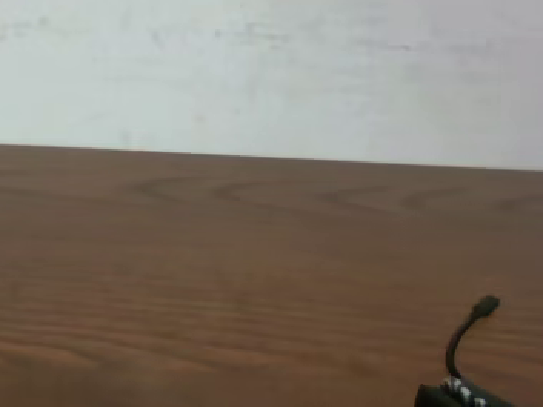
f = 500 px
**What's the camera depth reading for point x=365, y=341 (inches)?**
14.0

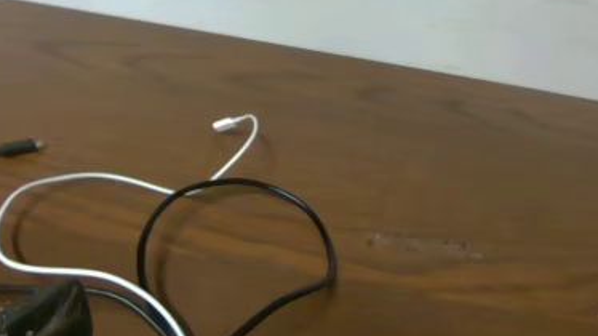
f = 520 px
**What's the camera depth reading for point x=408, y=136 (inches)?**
18.6

